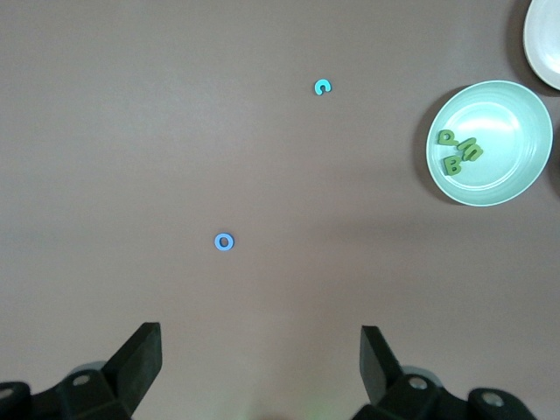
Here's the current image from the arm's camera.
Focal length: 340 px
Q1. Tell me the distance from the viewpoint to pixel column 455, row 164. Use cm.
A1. 55.8 centimetres

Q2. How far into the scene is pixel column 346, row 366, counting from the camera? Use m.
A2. 0.654 metres

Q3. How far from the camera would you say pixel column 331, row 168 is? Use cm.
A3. 57.6 centimetres

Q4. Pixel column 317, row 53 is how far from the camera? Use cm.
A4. 53.7 centimetres

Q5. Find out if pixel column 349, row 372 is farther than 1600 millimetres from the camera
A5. No

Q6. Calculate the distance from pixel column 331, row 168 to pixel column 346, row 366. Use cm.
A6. 38.3 centimetres

